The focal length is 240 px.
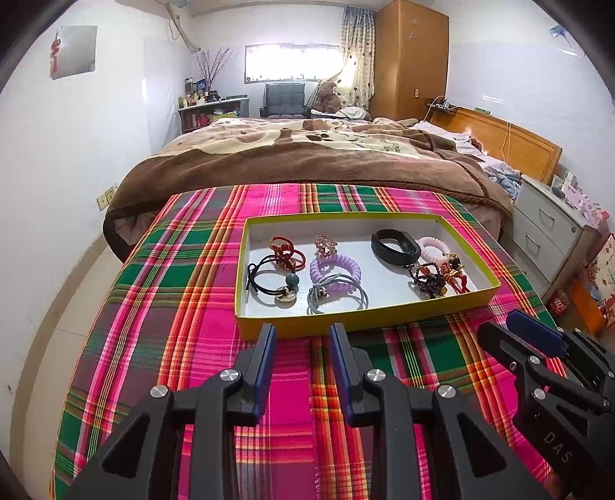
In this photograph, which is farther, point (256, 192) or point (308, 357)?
point (256, 192)

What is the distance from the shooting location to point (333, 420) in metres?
0.14

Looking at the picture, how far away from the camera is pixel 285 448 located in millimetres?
126

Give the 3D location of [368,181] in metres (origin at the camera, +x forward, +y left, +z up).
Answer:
(0.710, -0.205, 0.282)

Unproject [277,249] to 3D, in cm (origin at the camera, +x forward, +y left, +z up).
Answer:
(26.1, 3.0, 2.2)

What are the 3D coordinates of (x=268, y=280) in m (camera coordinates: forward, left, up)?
(0.244, 0.038, -0.012)

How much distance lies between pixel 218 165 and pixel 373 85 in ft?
8.29

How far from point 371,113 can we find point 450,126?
1108 millimetres

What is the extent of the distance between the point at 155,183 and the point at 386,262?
73.9 cm

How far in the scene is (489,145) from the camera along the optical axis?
1130 mm

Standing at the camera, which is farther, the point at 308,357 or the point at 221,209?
the point at 221,209

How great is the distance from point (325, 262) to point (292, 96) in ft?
9.06

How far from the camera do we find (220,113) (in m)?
2.05

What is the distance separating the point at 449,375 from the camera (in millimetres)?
163

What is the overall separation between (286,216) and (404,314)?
0.581 feet

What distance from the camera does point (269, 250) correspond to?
281 millimetres

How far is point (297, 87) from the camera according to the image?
7.014 feet

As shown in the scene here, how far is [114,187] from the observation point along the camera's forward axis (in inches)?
47.39

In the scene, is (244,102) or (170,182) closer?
(170,182)

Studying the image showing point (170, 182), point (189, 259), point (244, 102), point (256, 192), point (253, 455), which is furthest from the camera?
point (244, 102)

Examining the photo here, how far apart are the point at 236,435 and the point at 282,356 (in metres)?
0.07

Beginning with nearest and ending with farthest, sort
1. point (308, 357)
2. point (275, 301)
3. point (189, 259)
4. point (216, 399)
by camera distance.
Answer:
point (216, 399) → point (308, 357) → point (275, 301) → point (189, 259)

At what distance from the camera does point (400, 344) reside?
0.19m
